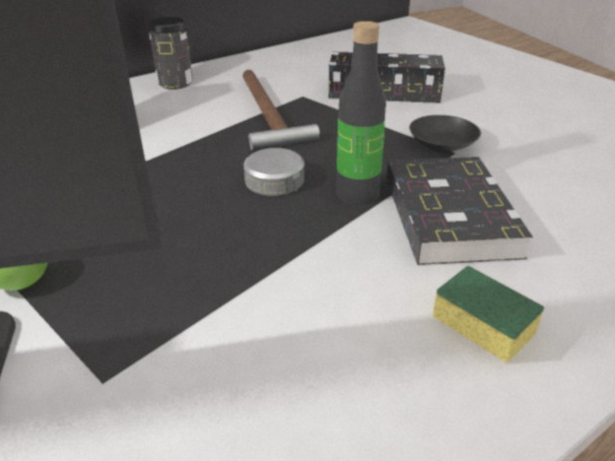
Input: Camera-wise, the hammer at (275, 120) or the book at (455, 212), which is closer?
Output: the book
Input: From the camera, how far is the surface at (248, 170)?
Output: 76.5 cm
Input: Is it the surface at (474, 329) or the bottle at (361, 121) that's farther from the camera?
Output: the bottle at (361, 121)
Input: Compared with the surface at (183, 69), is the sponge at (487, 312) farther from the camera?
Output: no
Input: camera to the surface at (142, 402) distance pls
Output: 50.2 cm
